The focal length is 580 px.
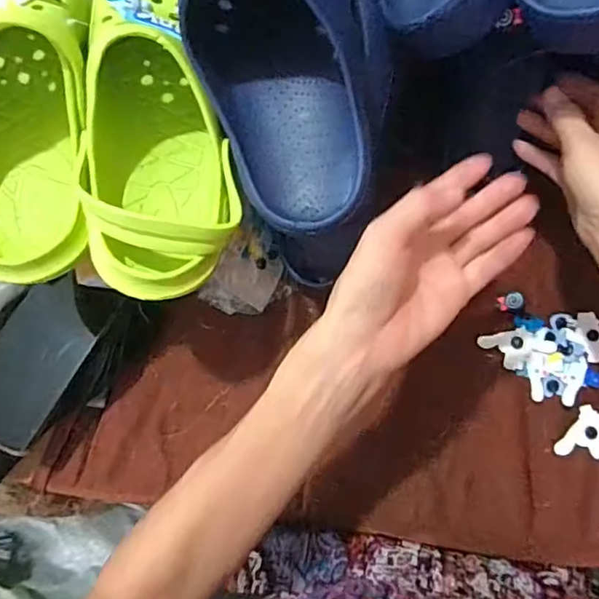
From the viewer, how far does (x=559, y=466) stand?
0.49m

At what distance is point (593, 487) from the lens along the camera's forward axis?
484 millimetres

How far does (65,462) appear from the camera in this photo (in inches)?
21.35

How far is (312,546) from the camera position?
520 mm

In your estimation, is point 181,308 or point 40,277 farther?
point 181,308

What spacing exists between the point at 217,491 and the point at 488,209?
0.23 metres

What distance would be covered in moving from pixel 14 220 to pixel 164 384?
7.64 inches

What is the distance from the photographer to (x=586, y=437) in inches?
19.25

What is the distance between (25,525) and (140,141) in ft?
2.58

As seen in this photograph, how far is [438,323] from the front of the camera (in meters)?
0.34

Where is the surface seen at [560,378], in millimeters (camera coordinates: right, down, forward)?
(228, 67, 498)

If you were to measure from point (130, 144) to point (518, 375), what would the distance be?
37.7 centimetres

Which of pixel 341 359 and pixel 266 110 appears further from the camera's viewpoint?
pixel 266 110

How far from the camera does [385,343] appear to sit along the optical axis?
318mm

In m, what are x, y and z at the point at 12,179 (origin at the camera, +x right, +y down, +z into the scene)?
(-0.214, -0.092, 0.442)

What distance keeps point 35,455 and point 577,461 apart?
18.55 inches

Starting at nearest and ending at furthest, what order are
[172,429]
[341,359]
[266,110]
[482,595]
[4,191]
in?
[341,359]
[266,110]
[4,191]
[482,595]
[172,429]

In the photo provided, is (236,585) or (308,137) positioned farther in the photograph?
(236,585)

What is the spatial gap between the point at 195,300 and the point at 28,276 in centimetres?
16.8

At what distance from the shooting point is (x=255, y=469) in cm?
34.4

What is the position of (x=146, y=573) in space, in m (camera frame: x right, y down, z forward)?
(-0.086, 0.155, 0.353)

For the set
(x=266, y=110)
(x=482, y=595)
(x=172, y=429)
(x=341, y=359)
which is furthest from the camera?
(x=172, y=429)

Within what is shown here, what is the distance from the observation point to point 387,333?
1.042ft
